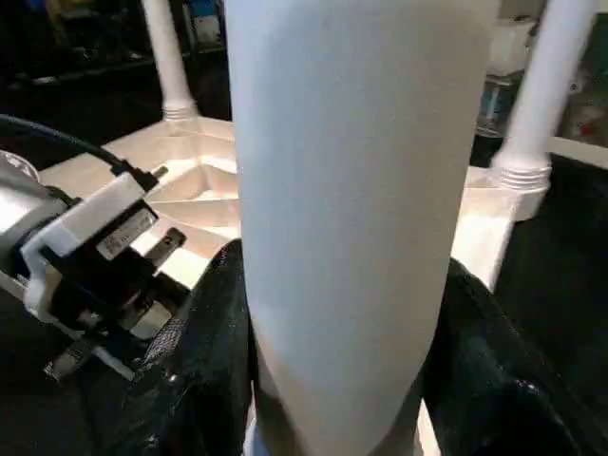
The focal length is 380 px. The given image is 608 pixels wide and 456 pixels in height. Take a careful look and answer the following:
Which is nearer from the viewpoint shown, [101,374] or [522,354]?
[522,354]

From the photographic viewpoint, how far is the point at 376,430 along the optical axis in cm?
7.2

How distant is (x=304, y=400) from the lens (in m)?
0.07

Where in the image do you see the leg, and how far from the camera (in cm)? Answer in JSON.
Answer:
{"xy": [351, 142], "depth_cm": 4.8}

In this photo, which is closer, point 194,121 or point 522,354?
point 522,354

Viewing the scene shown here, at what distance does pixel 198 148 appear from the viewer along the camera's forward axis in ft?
1.82

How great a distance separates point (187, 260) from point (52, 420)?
0.516ft

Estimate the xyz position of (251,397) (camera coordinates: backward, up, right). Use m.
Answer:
(-0.076, -0.035, -0.010)

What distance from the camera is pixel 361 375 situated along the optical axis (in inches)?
2.54

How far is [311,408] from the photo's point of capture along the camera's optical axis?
0.226 feet

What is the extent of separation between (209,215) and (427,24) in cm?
35.4

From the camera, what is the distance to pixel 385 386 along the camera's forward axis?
0.219 feet

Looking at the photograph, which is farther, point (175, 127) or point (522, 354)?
point (175, 127)

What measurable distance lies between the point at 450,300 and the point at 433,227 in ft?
0.07

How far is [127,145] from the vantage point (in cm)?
52.9

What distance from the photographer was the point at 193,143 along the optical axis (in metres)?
0.56

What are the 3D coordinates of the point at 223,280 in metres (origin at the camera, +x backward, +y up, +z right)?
(-0.072, -0.010, -0.015)

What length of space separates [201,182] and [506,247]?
33.4cm
